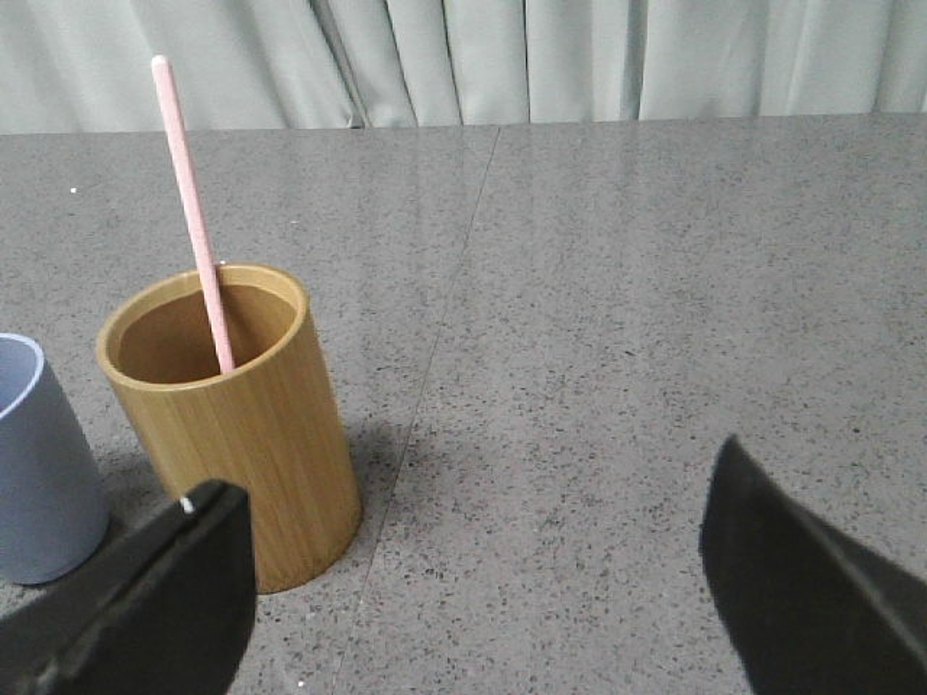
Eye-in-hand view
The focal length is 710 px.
So if I just push forward from here, do I pass within 4 cm of the bamboo cylinder at (x=258, y=426)?
No
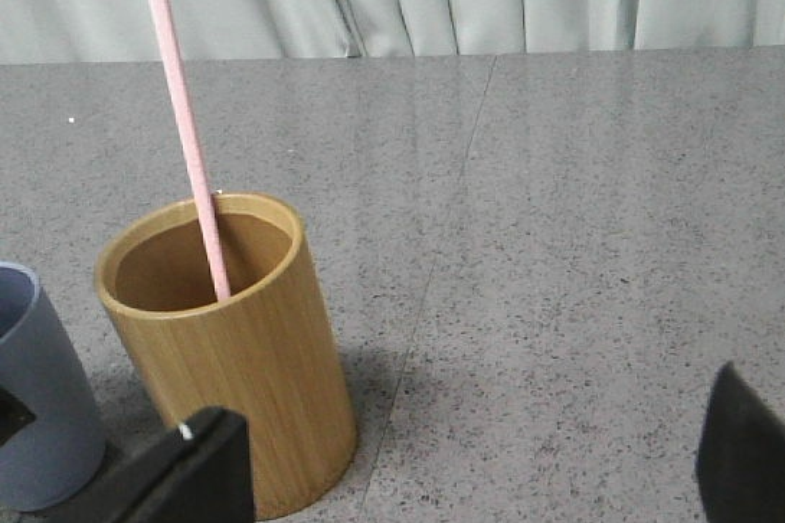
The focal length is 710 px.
So if I just push forward from here, do I pass within 4.8 cm of the bamboo cylinder at (x=254, y=353)?
No
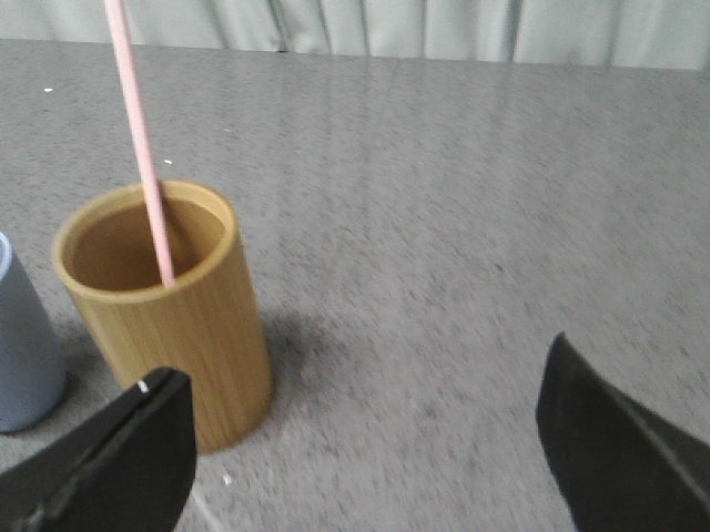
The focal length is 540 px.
So if I just push forward from here, do I pass within 4 cm of the bamboo cylinder at (x=198, y=326)?
No
